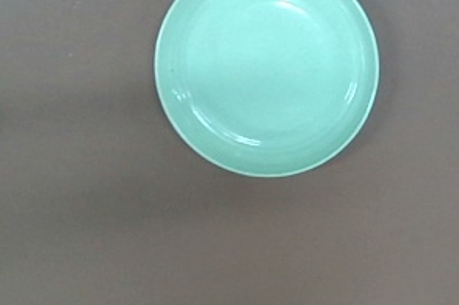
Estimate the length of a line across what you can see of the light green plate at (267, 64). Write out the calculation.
Actual size ≈ 20.0 cm
Edges: (154, 66), (379, 66)
Size in the image = 379 - 154 = 225 px
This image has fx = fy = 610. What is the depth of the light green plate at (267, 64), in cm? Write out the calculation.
Depth = focal length * actual size / size in the image = 610 * 20.0 / 225 = 54.2 cm
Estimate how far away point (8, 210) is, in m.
0.593
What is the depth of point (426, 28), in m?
0.550
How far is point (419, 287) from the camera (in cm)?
59.9
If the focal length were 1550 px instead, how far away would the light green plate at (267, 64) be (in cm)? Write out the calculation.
Depth = focal length * actual size / size in the image = 1550 * 20.0 / 225 = 137.8 cm
